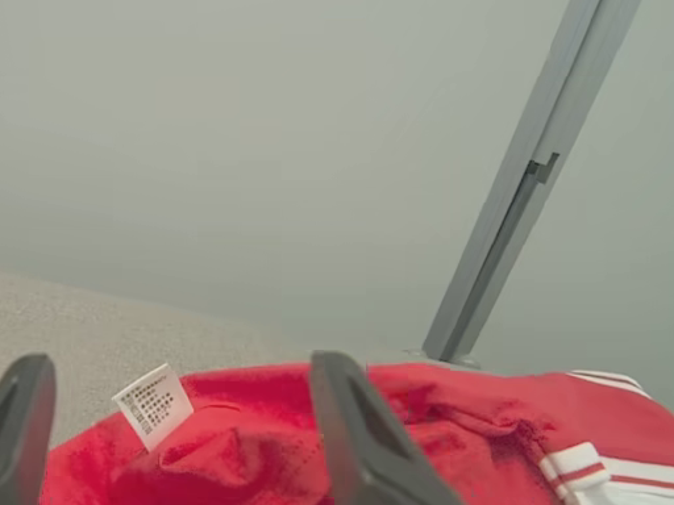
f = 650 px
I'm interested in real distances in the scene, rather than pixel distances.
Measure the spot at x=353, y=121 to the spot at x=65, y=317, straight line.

Just about 42.0cm.

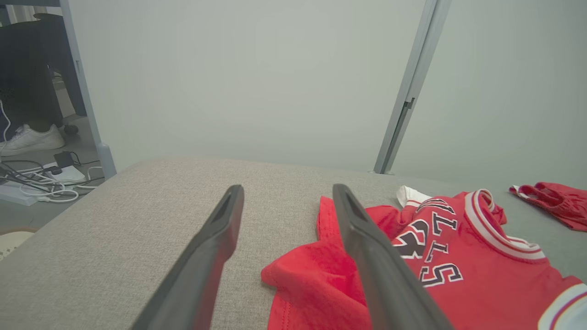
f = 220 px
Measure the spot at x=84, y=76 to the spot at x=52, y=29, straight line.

Just about 75.4cm.

